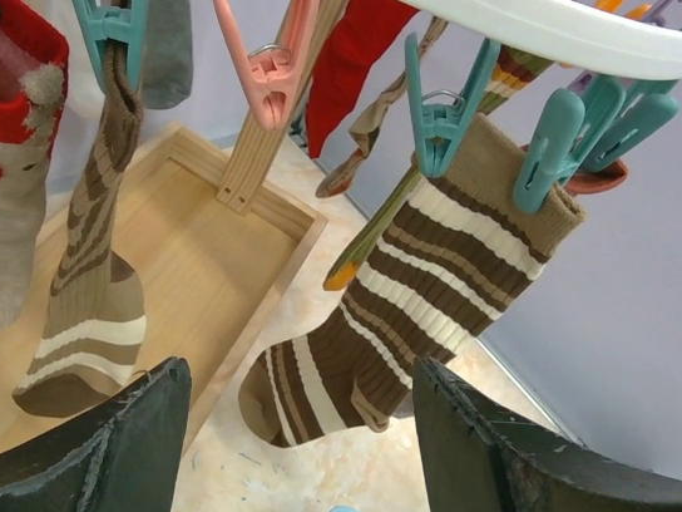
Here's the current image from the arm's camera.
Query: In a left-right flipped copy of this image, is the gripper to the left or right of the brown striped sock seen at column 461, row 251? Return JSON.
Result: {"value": "right"}
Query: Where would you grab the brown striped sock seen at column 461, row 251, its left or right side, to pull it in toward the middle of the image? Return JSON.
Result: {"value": "left"}
